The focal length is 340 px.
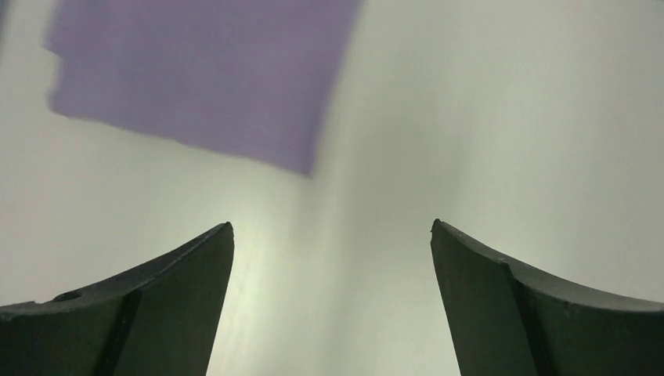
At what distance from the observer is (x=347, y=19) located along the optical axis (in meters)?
0.326

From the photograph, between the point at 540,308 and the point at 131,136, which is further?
the point at 131,136

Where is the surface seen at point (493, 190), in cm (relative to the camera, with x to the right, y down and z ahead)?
(15.5, 0.1, 33.6)

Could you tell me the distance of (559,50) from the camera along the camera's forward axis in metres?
0.341

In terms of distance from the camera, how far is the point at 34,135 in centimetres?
30.6

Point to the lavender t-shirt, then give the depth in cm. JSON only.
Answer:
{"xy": [203, 74], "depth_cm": 31.6}

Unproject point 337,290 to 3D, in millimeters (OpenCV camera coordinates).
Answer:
(-1, 96, 325)

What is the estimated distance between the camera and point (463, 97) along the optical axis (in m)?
0.334

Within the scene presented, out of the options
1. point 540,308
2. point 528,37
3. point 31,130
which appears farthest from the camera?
point 528,37

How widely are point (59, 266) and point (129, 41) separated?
21.7 cm

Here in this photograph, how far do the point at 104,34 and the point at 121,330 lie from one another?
1.121ft

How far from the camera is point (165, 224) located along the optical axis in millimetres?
314

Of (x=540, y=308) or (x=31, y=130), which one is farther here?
(x=31, y=130)

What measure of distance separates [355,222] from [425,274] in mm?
86

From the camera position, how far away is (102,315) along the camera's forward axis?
0.065 m

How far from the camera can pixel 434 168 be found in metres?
0.332

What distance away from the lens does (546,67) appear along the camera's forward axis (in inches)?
13.38

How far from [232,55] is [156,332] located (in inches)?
11.42
